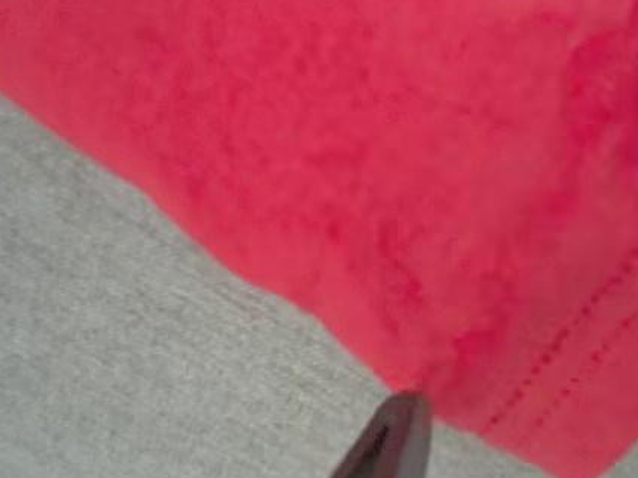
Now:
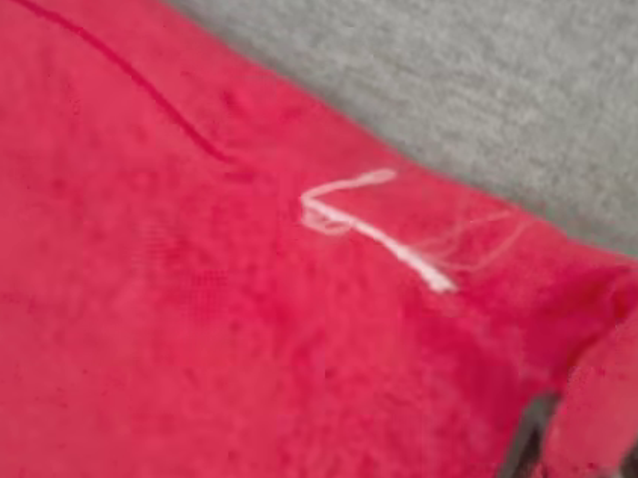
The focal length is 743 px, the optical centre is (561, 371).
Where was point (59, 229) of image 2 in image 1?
out of view
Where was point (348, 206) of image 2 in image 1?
out of view
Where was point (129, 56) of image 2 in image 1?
out of view
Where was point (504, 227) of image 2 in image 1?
out of view
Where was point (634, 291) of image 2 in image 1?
moved
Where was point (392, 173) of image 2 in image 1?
out of view
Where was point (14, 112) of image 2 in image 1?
out of view
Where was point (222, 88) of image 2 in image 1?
out of view
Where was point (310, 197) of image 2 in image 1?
out of view
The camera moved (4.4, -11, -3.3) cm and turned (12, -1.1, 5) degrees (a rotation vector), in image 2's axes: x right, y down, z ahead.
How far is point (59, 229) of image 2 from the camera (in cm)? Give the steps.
Same point in image 1: out of view, so can't triangulate
Depth ≈ 11.5 cm
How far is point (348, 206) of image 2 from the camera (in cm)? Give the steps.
Same point in image 1: out of view, so can't triangulate
Depth ≈ 11.1 cm
